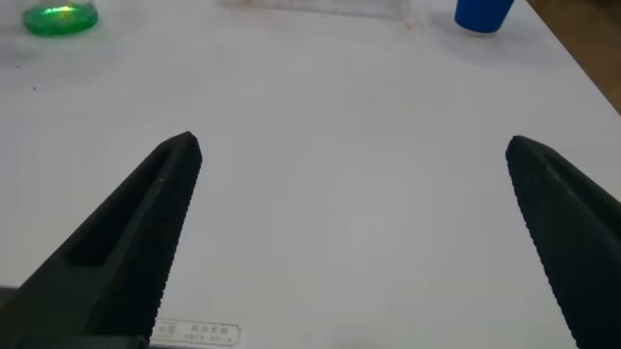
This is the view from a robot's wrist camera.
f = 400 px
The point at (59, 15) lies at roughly 42 centimeters from the camera.
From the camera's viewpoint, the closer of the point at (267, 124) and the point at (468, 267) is the point at (468, 267).
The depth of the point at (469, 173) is 32 centimeters.
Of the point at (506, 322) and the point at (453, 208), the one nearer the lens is the point at (506, 322).
